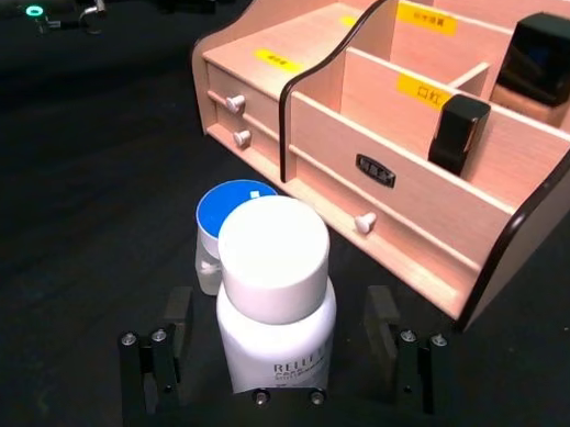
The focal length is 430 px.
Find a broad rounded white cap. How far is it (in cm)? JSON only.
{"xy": [274, 239], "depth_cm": 13.4}
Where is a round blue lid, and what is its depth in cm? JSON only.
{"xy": [222, 199], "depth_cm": 27.4}
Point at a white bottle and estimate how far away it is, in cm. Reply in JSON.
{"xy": [276, 305], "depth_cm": 13.0}
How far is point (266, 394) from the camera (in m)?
0.107
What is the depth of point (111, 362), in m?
0.255
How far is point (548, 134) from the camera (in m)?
0.232
